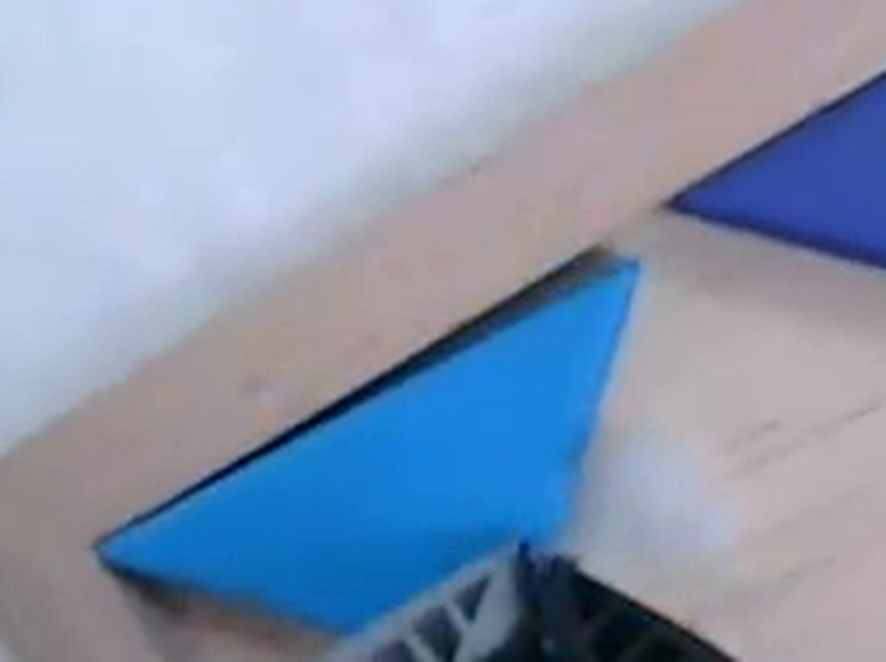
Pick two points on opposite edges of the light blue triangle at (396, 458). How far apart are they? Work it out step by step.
Physical size ≈ 1.5 cm
Edges: (361, 397), (459, 566)
Apparent size = √((459 - 361)² + (566 - 397)²) = 195 px
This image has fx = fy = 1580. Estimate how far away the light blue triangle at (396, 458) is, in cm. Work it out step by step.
Distance = focal length × physical size / apparent size = 1580 × 1.5 / 195 = 12.2 cm
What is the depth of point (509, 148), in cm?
11.8
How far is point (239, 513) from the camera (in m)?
0.119
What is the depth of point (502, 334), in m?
0.117
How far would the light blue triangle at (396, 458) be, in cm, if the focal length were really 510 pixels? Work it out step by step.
Distance = focal length × physical size / apparent size = 510 × 1.5 / 195 = 3.9 cm
